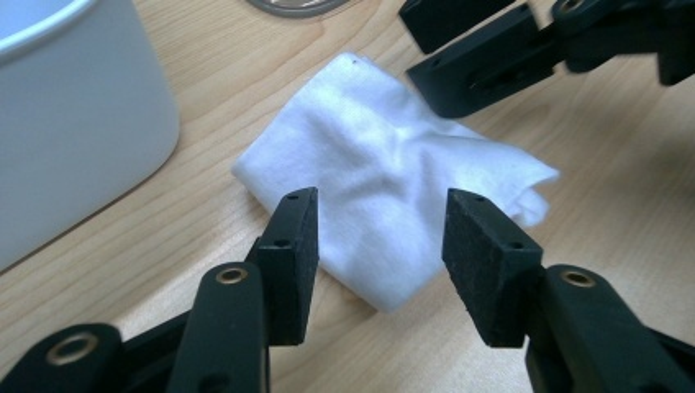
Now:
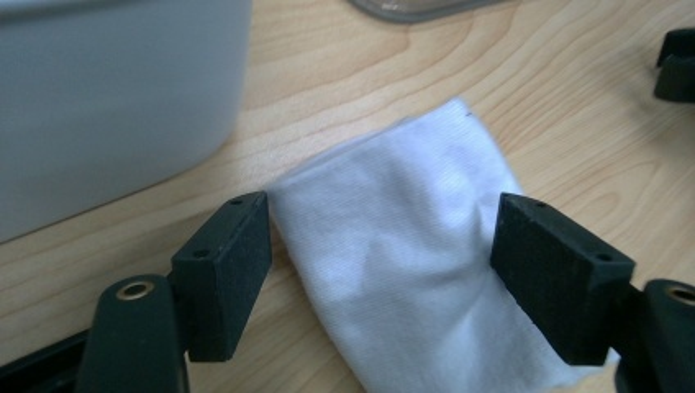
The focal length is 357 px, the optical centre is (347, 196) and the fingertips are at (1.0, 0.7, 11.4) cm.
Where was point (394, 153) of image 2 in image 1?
[305, 106]
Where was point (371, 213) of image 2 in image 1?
[310, 157]
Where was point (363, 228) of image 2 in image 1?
[309, 170]
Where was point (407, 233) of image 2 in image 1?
[339, 161]
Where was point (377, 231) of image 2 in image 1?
[320, 169]
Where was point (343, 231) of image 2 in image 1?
[295, 177]
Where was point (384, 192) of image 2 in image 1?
[312, 137]
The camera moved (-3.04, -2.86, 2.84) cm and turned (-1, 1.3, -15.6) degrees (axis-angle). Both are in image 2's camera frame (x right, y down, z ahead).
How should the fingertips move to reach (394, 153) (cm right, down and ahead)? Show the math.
Match in image 1: (305, 106)
Lens distortion: small
Without the rotation = (305, 106) rotated by (1, -1.3, 15.6) degrees = (323, 90)
Disparity in x = 323 - 394 = -71 px
Pixels from centre = 323 - 347 = -24 px
Depth = (focal length · move right - pixels from centre · move ahead) / disparity = (357 · (-3.04) - (-24) · 2.84) / (-71) = (-1085.28 - (-68.16)) / (-71) = -1017.12 / (-71) = 14.3 cm
Right of the camera = (x - centre x) · depth / focal length = (394 - 347) · 14.3 / 357 = 1.9 cm
Down from the camera = (y - centre y) · depth / focal length = (153 - 196) · 14.3 / 357 = -1.7 cm
From the fingertips = (right, down, depth) - fingertips = (1.9, -1.7, 14.3) - (1.0, 0.7, 11.4) = (0.9, -2.4, 2.9) cm
If I closed now, would that point be between the fingertips? no
